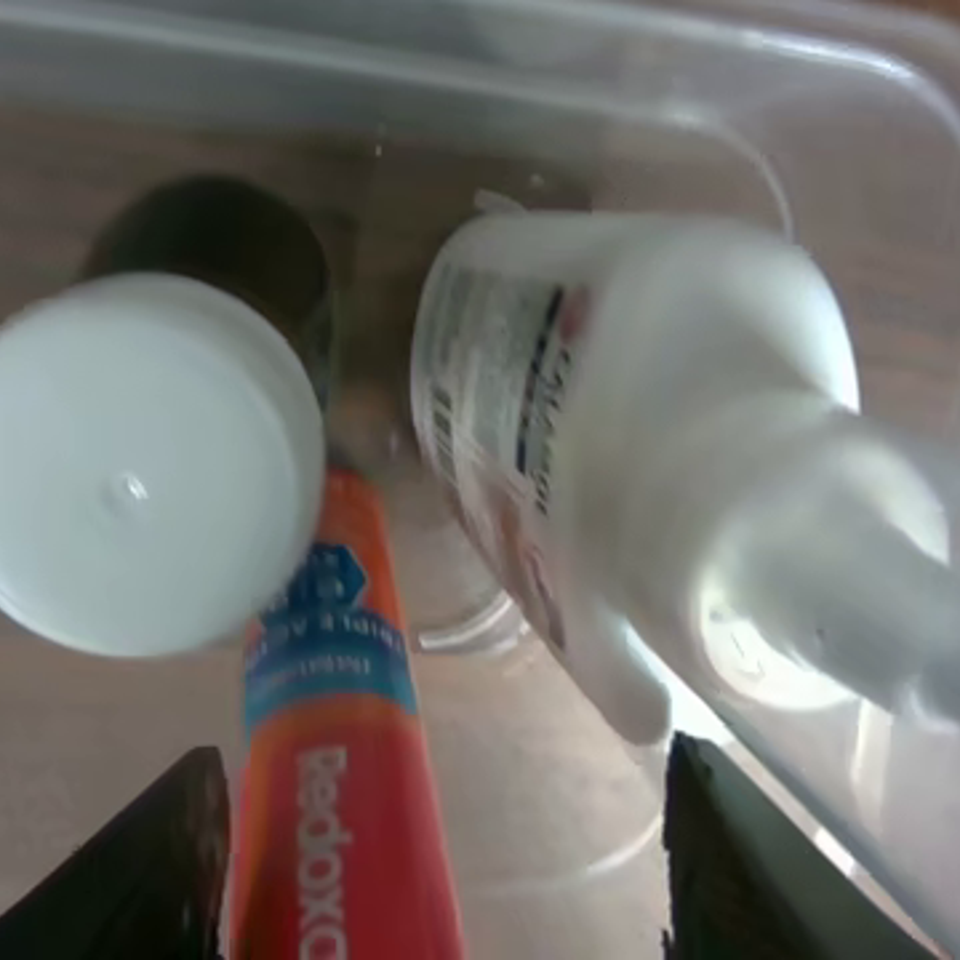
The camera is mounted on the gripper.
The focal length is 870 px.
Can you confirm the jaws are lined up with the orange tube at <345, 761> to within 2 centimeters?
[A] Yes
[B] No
[A]
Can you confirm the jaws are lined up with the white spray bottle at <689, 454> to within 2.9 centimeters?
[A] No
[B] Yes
[A]
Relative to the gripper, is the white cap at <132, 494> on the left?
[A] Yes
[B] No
[A]
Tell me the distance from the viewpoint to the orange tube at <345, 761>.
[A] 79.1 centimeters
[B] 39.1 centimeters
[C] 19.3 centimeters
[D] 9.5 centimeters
[D]
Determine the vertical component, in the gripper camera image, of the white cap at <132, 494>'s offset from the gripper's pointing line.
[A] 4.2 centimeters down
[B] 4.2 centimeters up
[B]
